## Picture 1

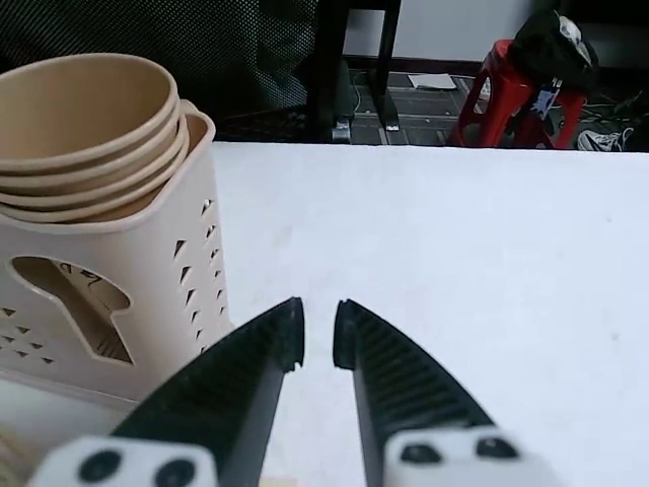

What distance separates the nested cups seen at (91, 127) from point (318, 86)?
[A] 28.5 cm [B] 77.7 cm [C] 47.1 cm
C
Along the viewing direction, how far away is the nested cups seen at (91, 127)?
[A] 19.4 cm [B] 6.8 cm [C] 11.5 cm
A
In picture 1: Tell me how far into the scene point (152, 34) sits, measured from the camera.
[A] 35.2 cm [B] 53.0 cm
B
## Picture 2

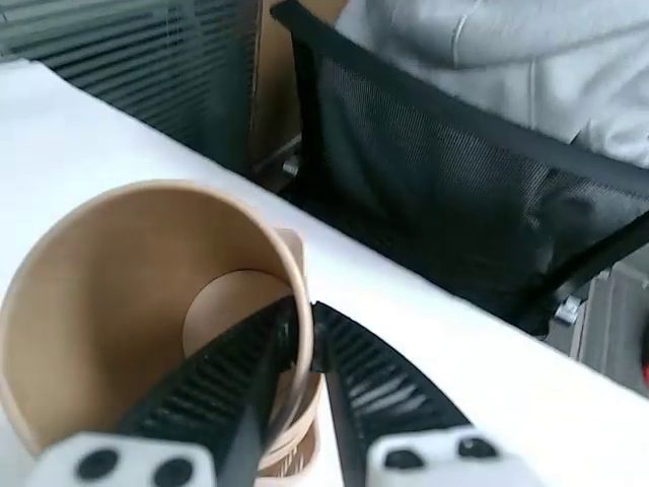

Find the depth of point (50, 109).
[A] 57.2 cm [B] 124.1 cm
A
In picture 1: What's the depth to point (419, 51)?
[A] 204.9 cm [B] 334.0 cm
A
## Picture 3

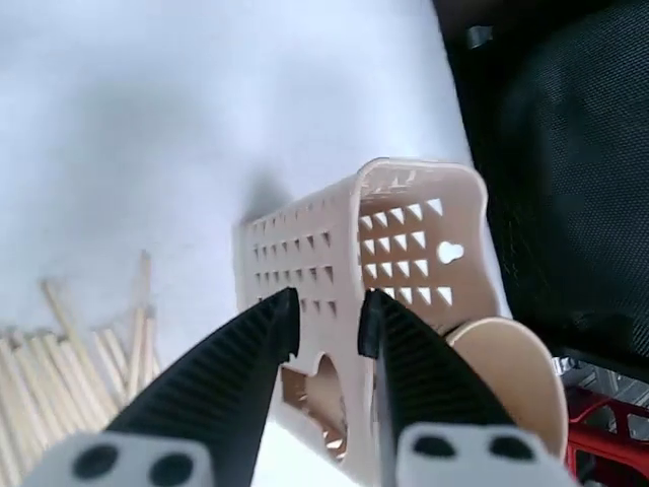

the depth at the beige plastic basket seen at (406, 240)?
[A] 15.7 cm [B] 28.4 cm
B
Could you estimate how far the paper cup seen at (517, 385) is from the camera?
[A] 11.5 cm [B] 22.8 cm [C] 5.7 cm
B
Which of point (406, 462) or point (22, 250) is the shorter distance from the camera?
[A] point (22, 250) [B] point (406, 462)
B
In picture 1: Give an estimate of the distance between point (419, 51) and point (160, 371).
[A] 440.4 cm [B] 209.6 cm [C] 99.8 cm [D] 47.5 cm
B
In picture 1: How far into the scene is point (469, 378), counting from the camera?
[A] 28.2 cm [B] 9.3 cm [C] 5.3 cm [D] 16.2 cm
A
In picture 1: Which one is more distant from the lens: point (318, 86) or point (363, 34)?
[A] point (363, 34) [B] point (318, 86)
A
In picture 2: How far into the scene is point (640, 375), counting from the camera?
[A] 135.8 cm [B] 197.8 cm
A
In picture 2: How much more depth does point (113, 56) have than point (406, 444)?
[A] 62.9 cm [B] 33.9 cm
A
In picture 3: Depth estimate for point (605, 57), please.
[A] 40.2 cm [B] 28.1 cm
A
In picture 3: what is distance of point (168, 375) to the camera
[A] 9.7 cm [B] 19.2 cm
A
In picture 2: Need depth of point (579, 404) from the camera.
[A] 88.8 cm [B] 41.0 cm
B
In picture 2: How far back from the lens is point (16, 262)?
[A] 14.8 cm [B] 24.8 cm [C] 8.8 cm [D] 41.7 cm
D
